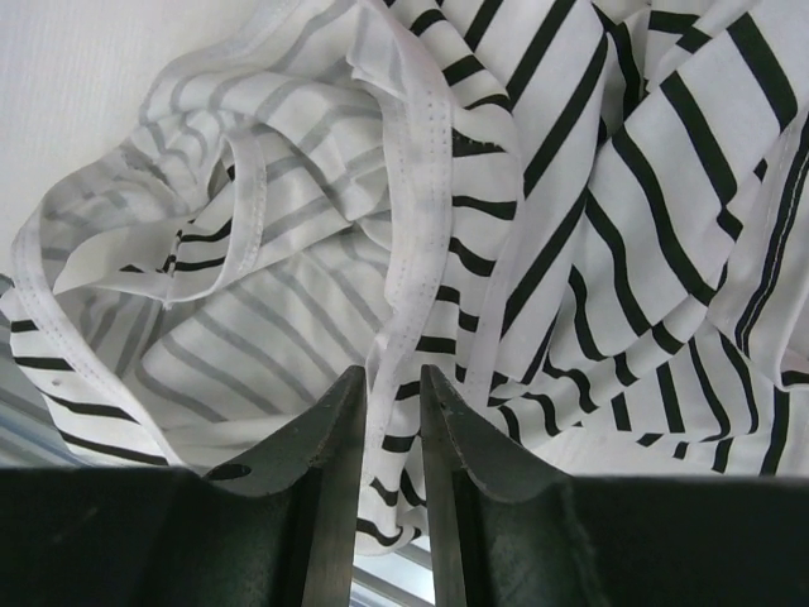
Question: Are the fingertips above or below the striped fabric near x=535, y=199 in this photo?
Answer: below

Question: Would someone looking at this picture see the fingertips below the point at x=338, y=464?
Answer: no

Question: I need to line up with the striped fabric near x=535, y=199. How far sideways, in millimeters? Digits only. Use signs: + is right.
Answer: +45

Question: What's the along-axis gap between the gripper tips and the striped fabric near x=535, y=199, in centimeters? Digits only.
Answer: 4.5

